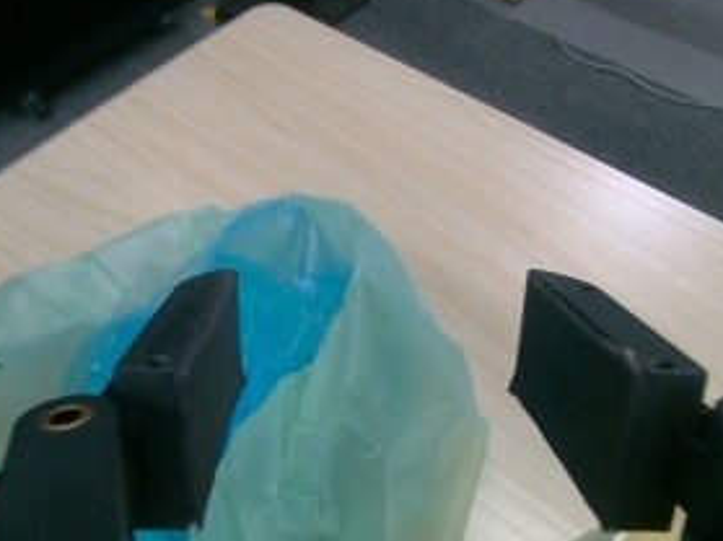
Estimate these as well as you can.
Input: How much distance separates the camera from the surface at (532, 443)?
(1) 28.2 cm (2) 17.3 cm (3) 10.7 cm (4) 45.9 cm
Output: 1
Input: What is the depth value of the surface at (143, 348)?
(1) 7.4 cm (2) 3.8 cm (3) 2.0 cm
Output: 1
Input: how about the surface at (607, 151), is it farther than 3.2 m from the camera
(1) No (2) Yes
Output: 1
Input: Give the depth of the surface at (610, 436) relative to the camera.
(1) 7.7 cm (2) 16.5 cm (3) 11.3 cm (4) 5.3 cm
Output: 1
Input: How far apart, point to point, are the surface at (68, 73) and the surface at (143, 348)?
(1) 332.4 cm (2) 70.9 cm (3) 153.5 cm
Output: 3
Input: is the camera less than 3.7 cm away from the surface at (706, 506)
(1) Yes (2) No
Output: 2
